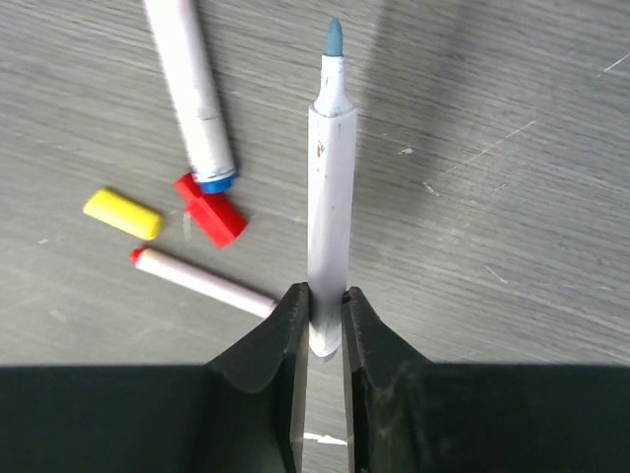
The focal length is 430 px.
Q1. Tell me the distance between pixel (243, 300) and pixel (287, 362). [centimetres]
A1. About 12.7 cm.

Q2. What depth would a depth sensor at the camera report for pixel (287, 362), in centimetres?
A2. About 8.0 cm.

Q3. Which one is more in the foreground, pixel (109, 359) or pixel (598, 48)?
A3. Pixel (598, 48).

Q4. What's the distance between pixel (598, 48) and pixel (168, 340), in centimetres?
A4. About 23.4 cm.

